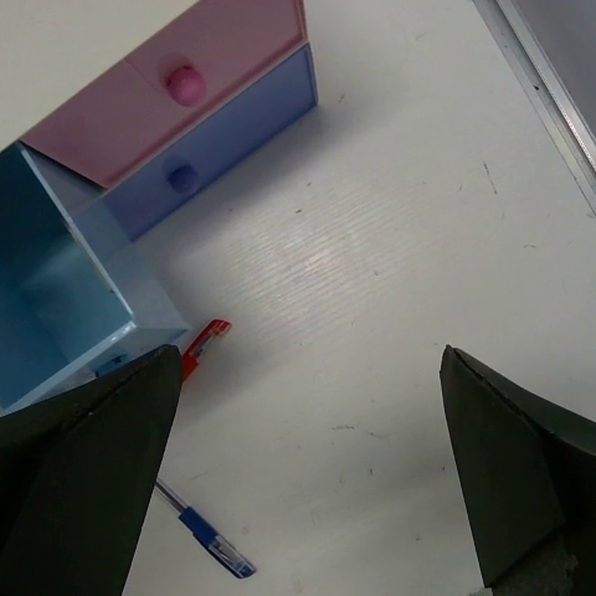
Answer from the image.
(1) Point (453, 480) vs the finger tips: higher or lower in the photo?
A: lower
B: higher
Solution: A: lower
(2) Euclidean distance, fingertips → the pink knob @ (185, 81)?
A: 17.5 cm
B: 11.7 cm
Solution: A: 17.5 cm
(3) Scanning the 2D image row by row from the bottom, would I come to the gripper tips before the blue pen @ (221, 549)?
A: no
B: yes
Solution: A: no
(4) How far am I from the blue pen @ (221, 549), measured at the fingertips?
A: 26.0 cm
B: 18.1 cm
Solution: A: 26.0 cm
